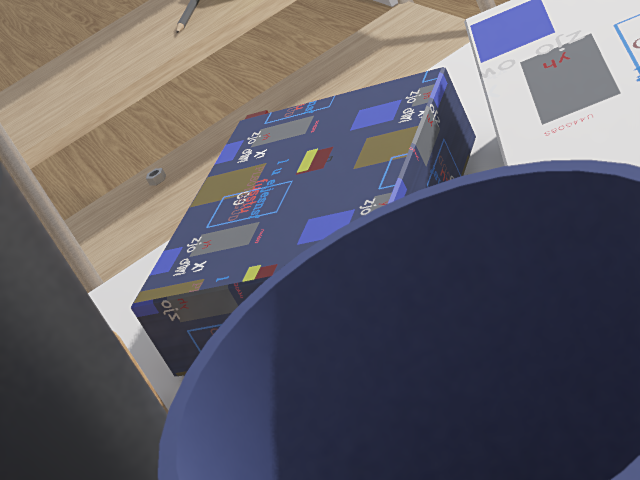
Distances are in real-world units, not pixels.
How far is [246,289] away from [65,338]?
124 millimetres

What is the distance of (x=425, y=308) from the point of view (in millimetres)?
231

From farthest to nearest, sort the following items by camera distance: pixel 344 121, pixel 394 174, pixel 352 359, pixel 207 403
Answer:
pixel 344 121
pixel 394 174
pixel 352 359
pixel 207 403

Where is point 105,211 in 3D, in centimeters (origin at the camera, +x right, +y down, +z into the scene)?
(-24.2, -3.2, 147.5)

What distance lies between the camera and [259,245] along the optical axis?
33.9cm

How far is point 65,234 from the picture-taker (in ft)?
4.184

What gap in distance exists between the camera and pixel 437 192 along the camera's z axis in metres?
0.220

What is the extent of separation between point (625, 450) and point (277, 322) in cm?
7.4

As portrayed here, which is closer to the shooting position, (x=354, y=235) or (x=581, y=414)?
(x=354, y=235)

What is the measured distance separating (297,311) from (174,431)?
36mm

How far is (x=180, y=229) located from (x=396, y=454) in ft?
0.468

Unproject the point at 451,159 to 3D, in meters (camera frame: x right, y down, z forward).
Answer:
(0.037, -0.023, 0.369)

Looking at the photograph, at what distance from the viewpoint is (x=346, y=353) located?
0.229 meters

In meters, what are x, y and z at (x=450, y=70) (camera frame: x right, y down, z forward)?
(0.044, -0.057, 0.437)

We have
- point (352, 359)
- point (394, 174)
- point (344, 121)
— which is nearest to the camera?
point (352, 359)

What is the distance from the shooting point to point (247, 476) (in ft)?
0.696

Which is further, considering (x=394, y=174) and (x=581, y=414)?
(x=394, y=174)

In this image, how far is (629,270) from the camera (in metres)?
0.214

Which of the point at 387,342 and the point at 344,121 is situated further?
the point at 344,121

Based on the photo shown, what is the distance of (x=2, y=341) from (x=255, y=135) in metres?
0.210

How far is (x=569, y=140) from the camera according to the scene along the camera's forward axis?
29.2cm

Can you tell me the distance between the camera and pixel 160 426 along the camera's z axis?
9.03 inches
